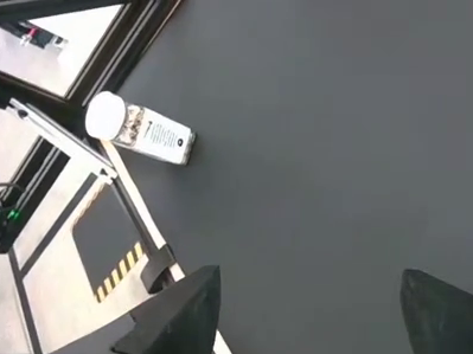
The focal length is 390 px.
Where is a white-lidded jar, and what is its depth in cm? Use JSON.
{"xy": [125, 123], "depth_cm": 36.9}
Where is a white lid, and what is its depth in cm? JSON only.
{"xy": [106, 108], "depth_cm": 36.5}
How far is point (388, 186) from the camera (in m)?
0.318
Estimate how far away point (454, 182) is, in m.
0.291
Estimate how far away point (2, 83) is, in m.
0.458
